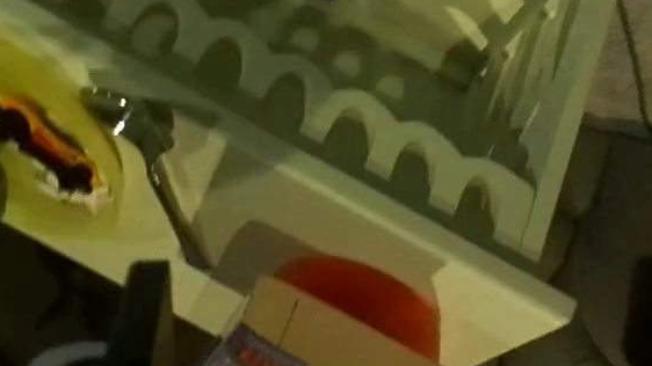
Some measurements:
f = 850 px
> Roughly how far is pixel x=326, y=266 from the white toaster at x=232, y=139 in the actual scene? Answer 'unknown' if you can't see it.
unknown
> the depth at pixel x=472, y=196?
approximately 48.2 centimeters
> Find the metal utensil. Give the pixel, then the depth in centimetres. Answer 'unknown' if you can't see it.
x=166, y=187, 47.1 centimeters
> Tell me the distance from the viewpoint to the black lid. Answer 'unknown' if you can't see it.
unknown
